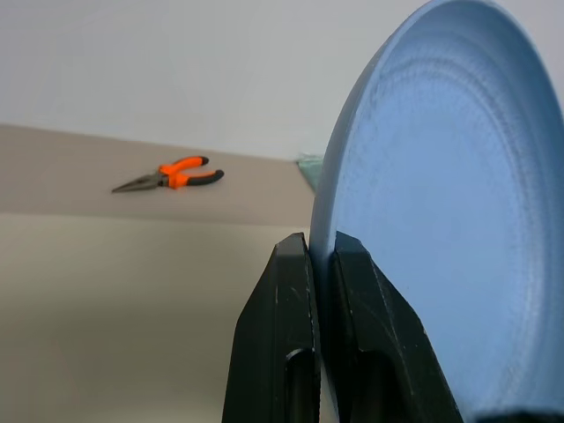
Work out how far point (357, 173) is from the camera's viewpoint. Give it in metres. 0.121 metres
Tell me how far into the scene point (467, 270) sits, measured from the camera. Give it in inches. 6.6 inches
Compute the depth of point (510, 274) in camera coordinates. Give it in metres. 0.193 metres
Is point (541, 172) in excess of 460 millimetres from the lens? no
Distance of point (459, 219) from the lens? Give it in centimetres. 16.3 centimetres
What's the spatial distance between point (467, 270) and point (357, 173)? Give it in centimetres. 8.8 centimetres
